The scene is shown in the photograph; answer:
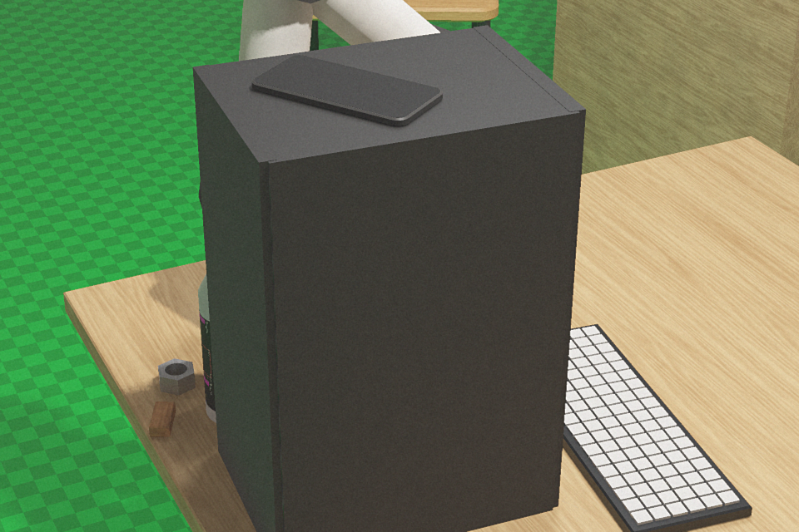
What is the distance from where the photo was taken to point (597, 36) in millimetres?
3150

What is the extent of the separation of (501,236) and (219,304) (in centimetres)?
29.8

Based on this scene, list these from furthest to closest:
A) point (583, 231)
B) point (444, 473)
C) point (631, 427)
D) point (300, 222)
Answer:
point (583, 231), point (631, 427), point (444, 473), point (300, 222)

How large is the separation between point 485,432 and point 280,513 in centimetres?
20.6

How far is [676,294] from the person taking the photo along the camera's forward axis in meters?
1.926

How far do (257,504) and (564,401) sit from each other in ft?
1.017

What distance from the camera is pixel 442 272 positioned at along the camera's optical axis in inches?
54.18

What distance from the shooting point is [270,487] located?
4.716 ft

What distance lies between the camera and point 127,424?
2.719m

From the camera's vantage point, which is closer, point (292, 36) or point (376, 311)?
point (376, 311)

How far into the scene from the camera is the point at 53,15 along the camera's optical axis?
439.5 centimetres

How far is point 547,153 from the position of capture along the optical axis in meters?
1.356

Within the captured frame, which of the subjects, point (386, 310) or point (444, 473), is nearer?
point (386, 310)

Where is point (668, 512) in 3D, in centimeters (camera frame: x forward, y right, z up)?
(154.2, 26.4, -24.2)

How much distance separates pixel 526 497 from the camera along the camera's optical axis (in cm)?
154.4

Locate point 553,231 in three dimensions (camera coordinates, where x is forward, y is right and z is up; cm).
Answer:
(139.9, 13.6, 3.1)

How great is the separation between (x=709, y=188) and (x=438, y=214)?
0.919 m
